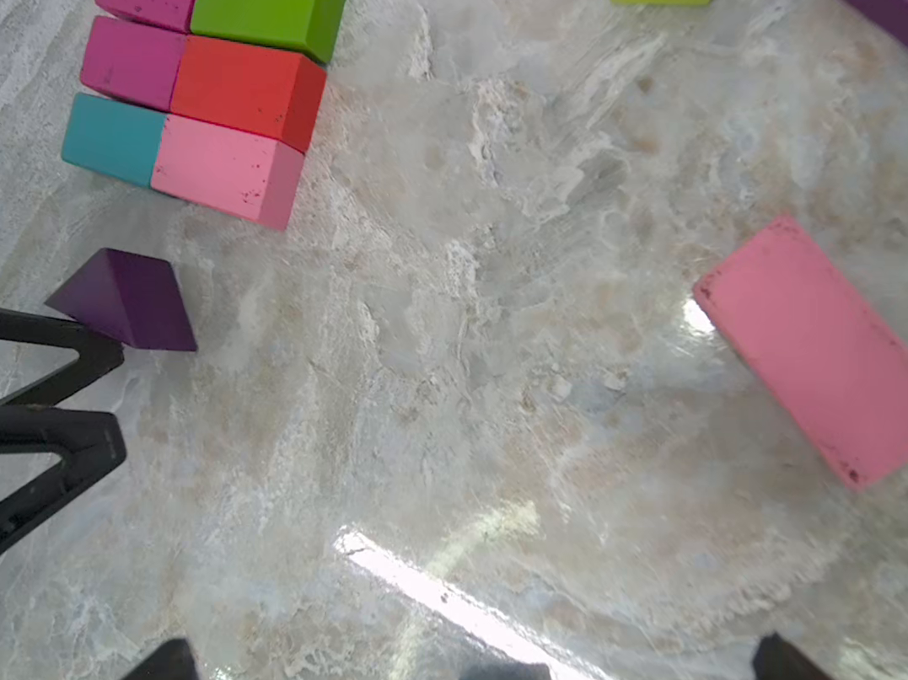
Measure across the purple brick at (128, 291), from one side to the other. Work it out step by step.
True size ≈ 3.3 cm
Opposite edges: (118, 339), (137, 254)
Size in pixels = sqrt((137 - 118)^2 + (339 - 254)^2) = 87 px
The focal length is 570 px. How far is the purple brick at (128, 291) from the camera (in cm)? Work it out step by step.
Distance from the camera = focal length * true size / size in pixels = 570 * 3.3 / 87 = 21.6 cm
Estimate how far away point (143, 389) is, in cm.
24.6
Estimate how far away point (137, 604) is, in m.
0.242
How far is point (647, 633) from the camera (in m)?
0.165
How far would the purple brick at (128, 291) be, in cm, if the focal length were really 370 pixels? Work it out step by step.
Distance from the camera = focal length * true size / size in pixels = 370 * 3.3 / 87 = 14.0 cm
